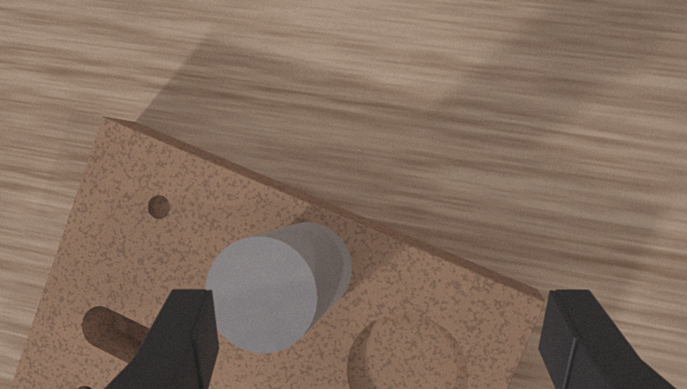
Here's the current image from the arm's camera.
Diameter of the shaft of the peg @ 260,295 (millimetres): 40
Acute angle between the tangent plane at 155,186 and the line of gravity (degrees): 90
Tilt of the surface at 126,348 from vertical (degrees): 0
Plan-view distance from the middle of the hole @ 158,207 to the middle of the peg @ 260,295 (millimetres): 77
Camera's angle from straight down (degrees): 12
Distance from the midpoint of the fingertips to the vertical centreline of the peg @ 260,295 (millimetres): 46
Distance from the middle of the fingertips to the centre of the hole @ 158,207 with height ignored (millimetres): 120
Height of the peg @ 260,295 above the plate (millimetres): 63
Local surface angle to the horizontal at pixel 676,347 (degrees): 0
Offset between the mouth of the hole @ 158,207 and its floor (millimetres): 5
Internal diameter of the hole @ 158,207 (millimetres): 11
